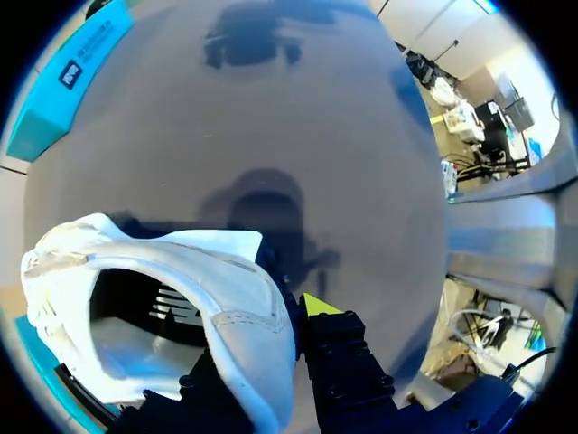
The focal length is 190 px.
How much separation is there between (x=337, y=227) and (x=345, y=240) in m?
0.016

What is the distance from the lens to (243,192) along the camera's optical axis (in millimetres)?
176

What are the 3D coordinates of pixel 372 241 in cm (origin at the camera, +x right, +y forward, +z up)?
(9.2, 19.2, -2.2)

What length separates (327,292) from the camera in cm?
18.4

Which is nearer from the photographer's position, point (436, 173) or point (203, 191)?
point (203, 191)

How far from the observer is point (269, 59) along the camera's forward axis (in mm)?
183

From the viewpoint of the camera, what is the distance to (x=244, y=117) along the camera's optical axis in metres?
0.177

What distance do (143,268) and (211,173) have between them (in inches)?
4.86

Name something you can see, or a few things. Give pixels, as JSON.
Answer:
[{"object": "white heel collar", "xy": [244, 308]}]

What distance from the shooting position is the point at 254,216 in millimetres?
177

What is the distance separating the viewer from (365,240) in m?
0.191

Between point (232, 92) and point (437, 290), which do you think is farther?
point (437, 290)

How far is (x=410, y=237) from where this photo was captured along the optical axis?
0.653ft

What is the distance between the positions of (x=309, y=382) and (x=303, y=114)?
0.323 m

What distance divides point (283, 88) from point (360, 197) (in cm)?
15.4

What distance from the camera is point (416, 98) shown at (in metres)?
0.213

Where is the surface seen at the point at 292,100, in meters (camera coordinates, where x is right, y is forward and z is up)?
(0.005, 0.184, 0.136)
